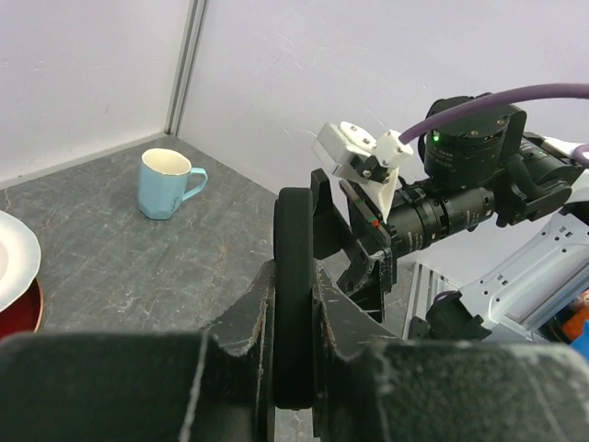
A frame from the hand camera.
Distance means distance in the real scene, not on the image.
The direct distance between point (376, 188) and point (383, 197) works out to 0.01 m.
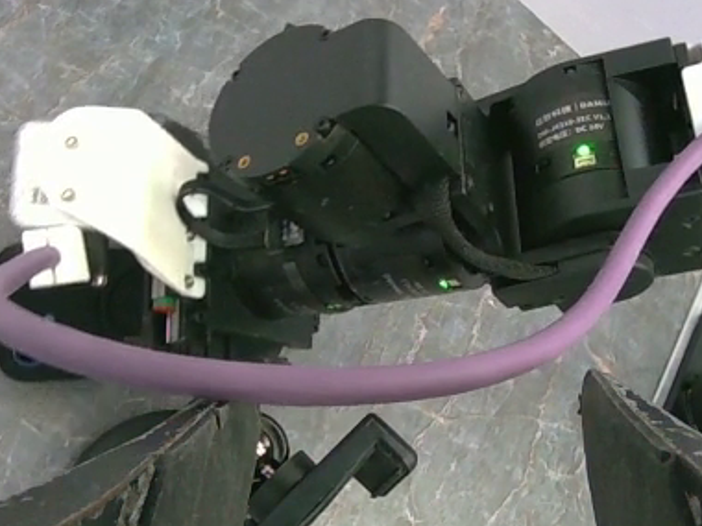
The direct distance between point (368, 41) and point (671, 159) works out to 0.11 m.
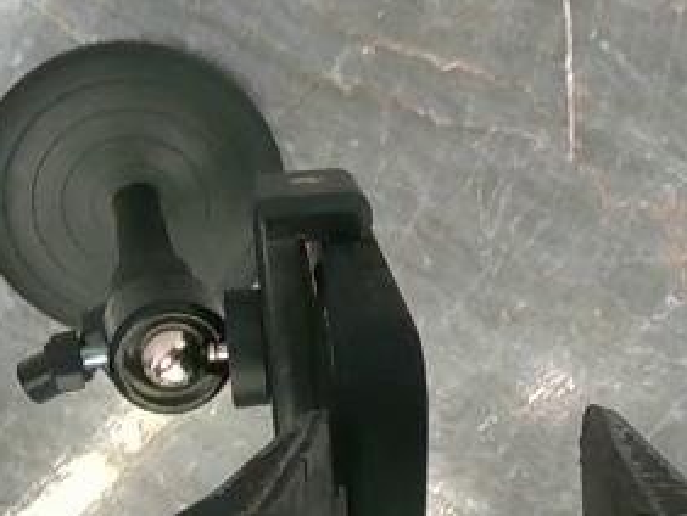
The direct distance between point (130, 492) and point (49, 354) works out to 0.20 m.
